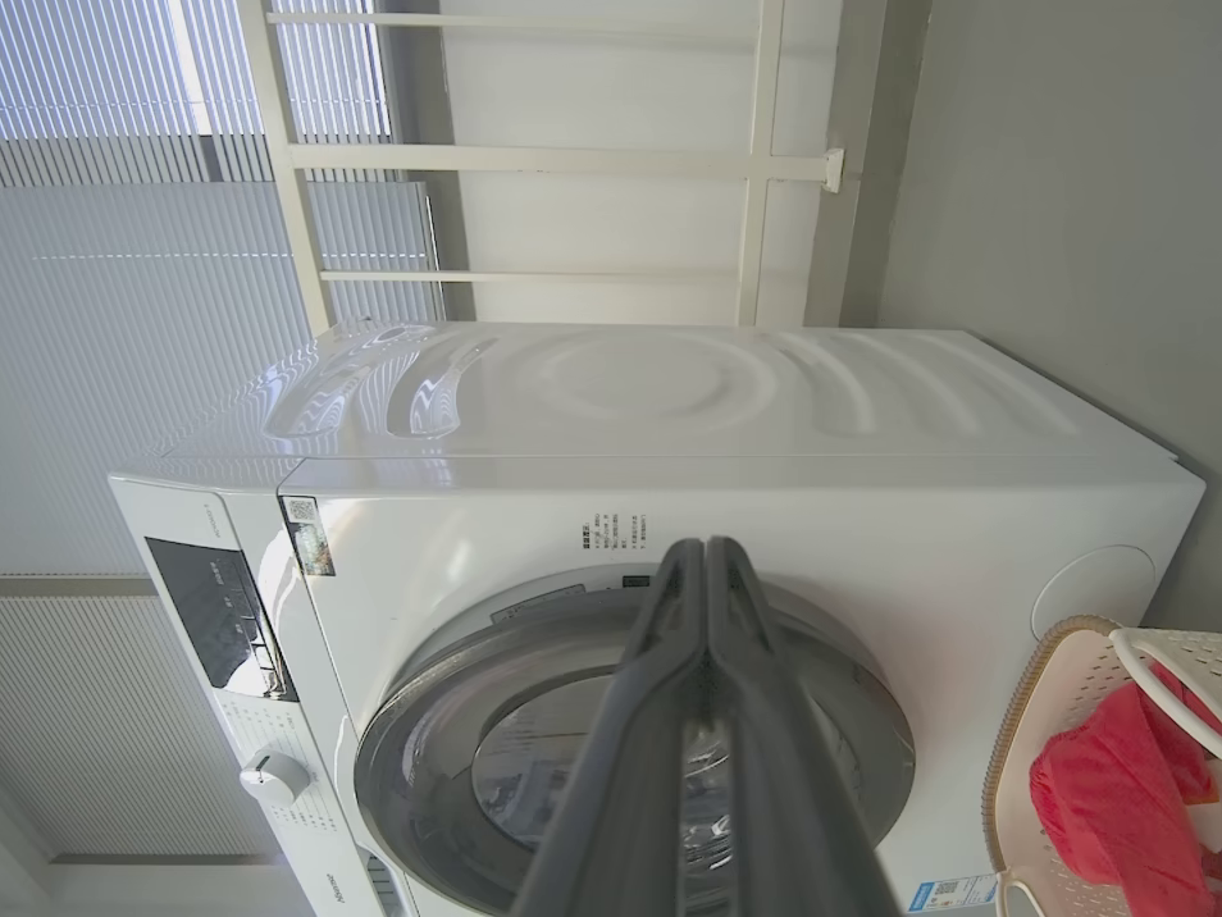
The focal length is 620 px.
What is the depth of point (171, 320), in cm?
112.0
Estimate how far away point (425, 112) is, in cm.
101.2
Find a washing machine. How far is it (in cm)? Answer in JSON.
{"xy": [410, 521], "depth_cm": 41.7}
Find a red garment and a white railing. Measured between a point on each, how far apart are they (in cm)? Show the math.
Red garment: at (1116, 774), depth ≈ 38.7 cm
White railing: at (752, 165), depth ≈ 103.5 cm
Offset across the image ≈ 71.0 cm
Depth offset = 103.5 - 38.7 = 64.8 cm
Total distance = √(offset across the image² + depth offset²) = √(71.0² + 64.8²) = 96.1 cm
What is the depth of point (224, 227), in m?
1.062
